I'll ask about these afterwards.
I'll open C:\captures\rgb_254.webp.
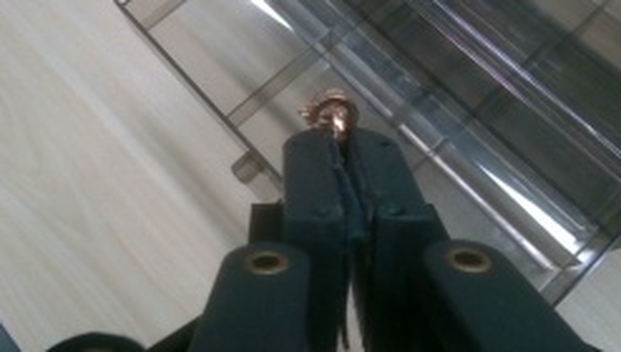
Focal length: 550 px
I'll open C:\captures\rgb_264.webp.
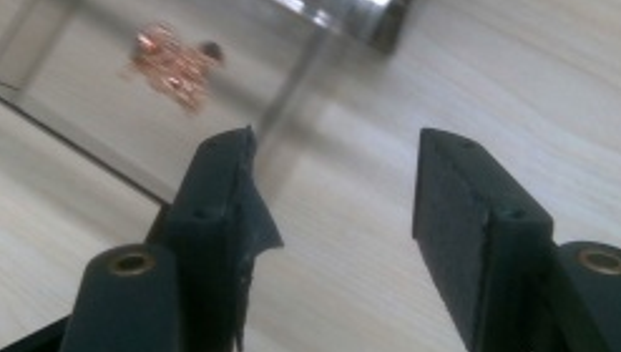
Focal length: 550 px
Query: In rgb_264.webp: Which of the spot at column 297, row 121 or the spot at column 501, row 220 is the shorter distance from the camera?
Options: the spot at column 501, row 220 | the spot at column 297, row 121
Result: the spot at column 501, row 220
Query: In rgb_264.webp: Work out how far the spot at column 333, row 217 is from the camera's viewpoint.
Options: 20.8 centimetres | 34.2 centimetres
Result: 20.8 centimetres
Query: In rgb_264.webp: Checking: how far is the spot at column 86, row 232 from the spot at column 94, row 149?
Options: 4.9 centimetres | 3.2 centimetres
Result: 3.2 centimetres
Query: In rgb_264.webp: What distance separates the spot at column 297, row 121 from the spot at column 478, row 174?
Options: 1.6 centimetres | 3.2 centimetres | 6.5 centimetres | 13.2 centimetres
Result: 13.2 centimetres
